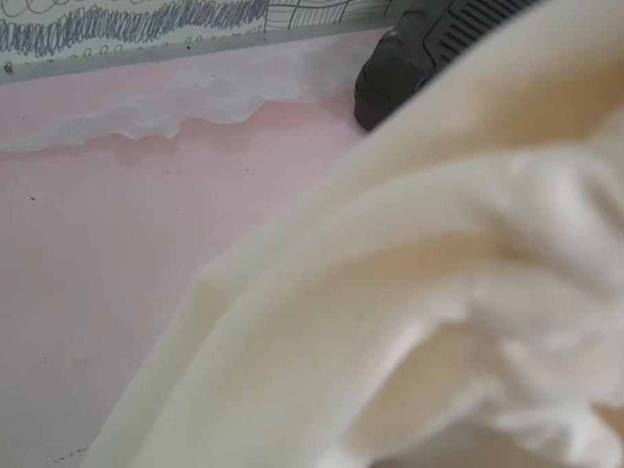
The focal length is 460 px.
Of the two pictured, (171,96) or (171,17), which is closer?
(171,96)

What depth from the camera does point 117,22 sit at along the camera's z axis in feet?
1.451

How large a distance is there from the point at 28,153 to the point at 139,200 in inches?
3.21

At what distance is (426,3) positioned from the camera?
0.445m

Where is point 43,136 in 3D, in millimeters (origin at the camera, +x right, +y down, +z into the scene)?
(-194, -65, 375)

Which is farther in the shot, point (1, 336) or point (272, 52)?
point (272, 52)

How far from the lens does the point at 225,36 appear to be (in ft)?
1.661

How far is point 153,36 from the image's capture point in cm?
46.9

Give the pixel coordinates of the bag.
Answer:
[428, 301]

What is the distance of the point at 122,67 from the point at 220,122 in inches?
3.62

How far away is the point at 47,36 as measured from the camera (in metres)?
0.423

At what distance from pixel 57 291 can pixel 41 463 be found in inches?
3.85

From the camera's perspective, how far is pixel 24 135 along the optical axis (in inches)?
14.61

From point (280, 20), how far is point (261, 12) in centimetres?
2.6

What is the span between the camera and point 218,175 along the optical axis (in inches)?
15.20

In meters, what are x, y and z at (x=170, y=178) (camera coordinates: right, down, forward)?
(-0.106, -0.038, 0.376)

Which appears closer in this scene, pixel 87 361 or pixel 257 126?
pixel 87 361

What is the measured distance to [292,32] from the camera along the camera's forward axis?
1.763ft
